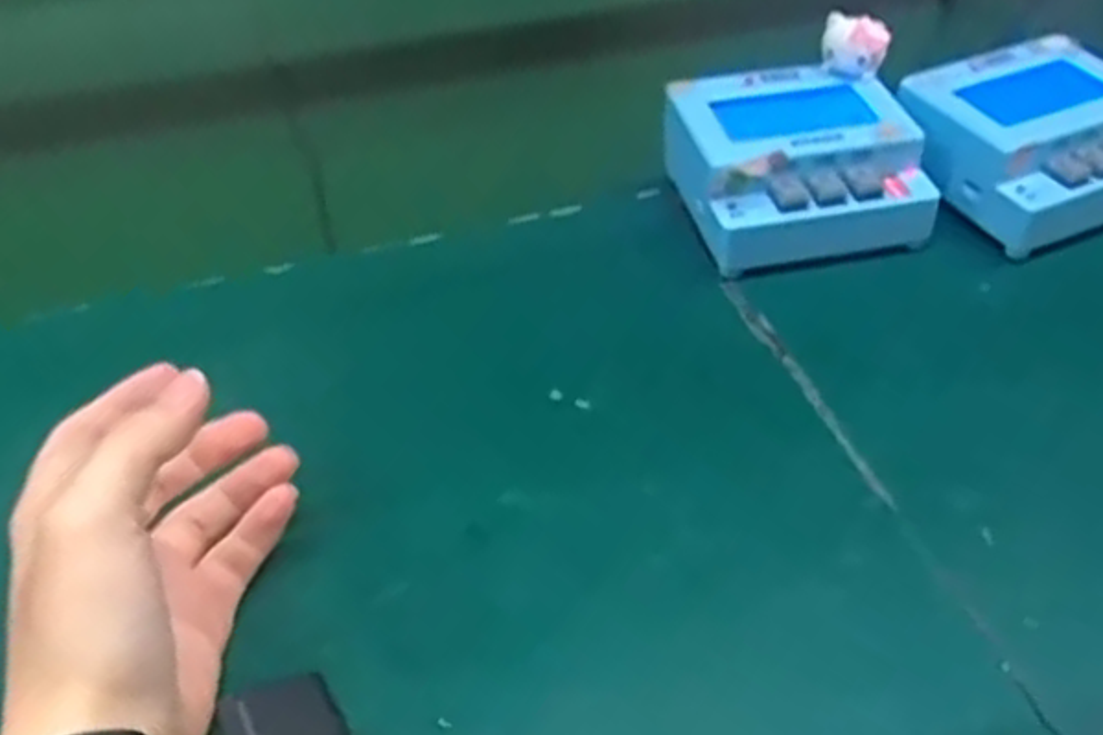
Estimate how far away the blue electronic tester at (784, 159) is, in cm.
51.5
